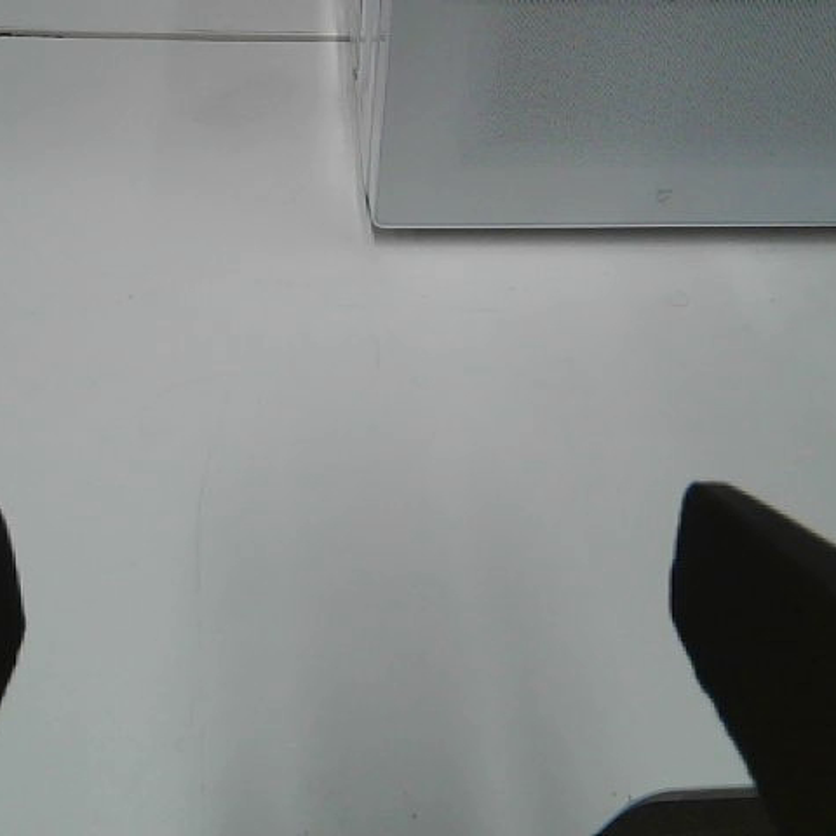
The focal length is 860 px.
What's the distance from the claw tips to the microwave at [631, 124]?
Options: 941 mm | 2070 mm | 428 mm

428 mm

